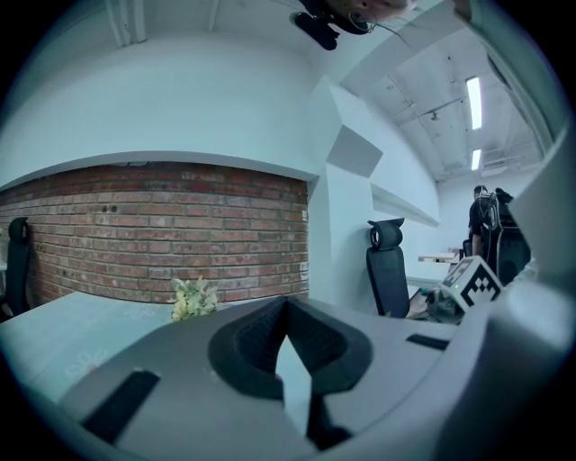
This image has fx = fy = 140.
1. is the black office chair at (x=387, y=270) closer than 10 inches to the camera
no
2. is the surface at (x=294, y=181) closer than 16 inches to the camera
no
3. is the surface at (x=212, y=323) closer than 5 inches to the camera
yes
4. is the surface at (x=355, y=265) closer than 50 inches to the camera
yes
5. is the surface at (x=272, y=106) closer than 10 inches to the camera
no
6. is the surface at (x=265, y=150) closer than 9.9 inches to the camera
no
